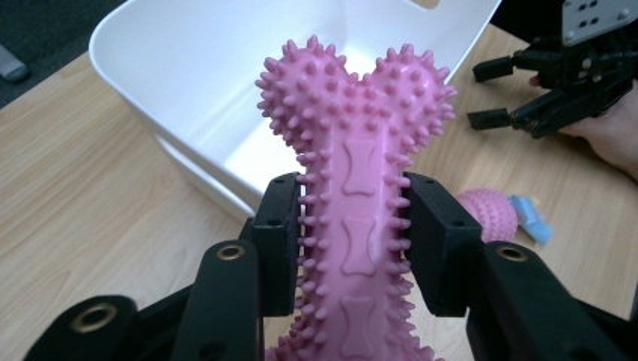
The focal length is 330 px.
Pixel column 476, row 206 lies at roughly 26.8 centimeters from the camera.
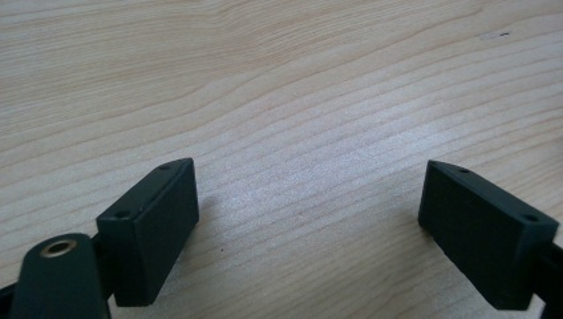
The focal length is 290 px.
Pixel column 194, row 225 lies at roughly 9.9 centimeters from the camera.
